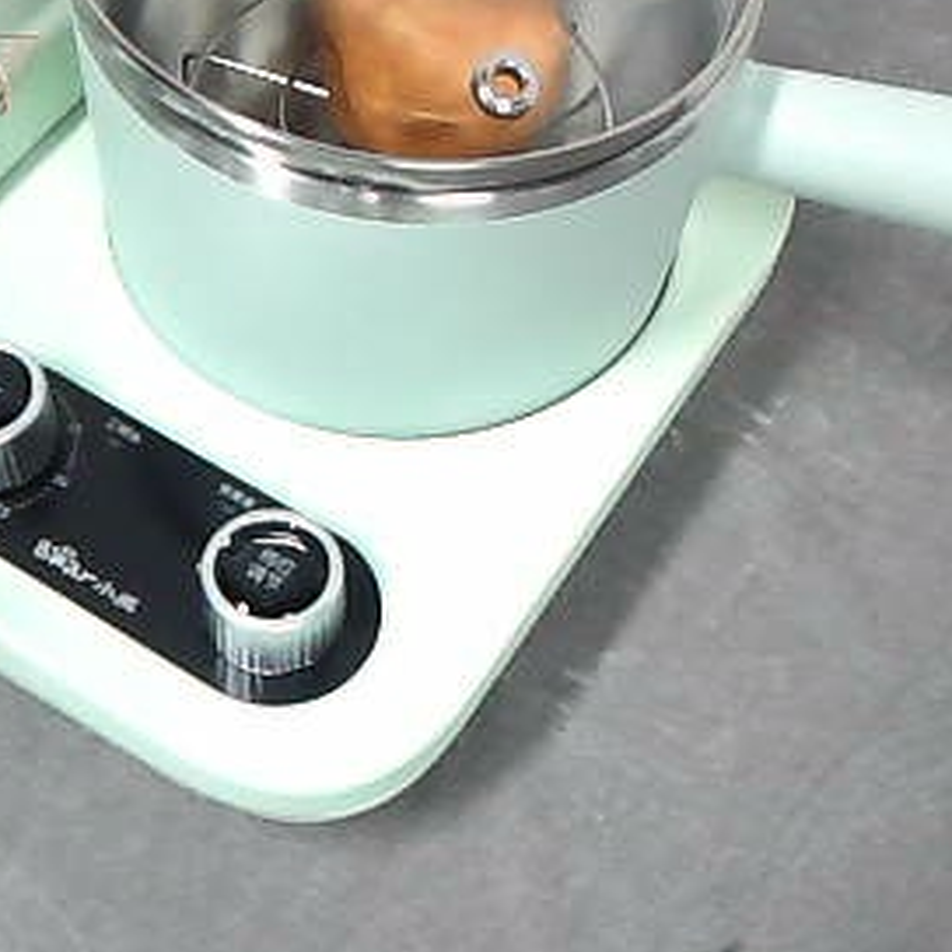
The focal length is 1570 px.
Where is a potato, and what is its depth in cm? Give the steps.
Pixel: (428, 19)
Endpoints: (316, 15), (561, 15)
Span in the image = 561 - 316 = 245 px
Real span ≈ 5.8 cm
Distance from the camera = focal length × real span / span in the image = 1570 × 5.8 / 245 = 37.2 cm
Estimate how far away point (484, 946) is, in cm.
39.2
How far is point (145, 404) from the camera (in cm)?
39.7
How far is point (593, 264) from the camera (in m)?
0.355
